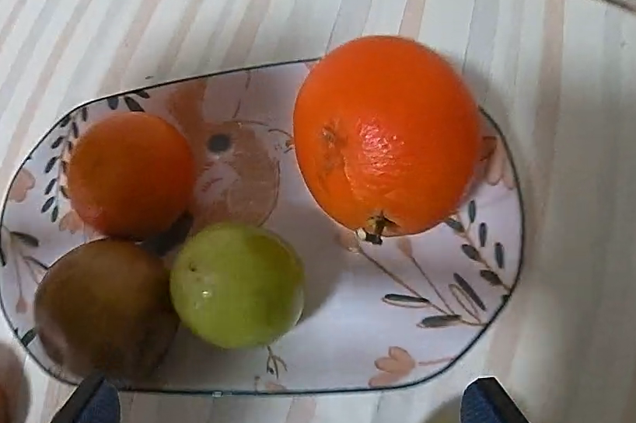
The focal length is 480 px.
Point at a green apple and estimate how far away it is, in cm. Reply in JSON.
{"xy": [237, 280], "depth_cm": 17.6}
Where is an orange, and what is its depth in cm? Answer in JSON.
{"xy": [384, 123], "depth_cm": 16.1}
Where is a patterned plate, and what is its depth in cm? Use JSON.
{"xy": [393, 312], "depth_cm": 21.7}
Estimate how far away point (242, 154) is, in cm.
24.7
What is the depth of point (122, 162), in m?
0.202
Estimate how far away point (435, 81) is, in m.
0.161
